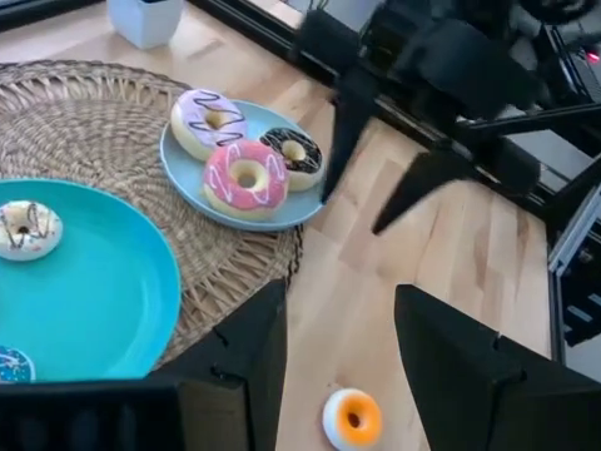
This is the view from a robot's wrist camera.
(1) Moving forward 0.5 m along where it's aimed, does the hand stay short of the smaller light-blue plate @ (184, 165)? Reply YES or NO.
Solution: NO
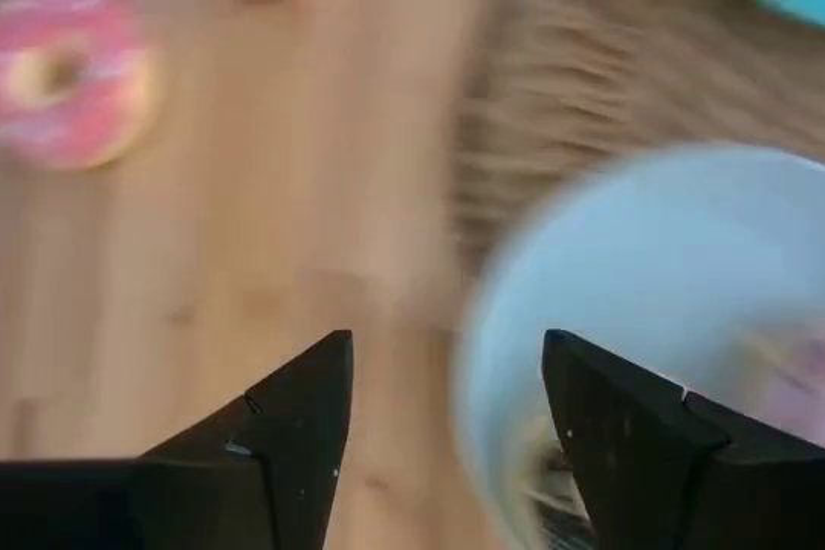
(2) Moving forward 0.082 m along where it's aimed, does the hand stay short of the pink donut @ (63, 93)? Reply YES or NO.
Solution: YES
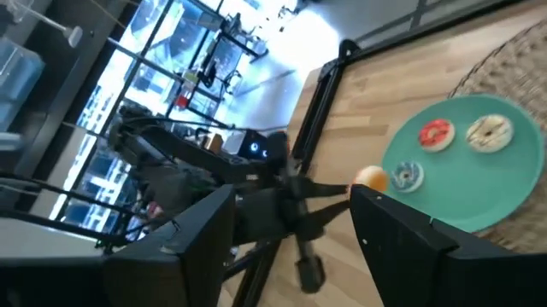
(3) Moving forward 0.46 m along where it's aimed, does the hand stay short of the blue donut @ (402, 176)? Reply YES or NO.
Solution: NO
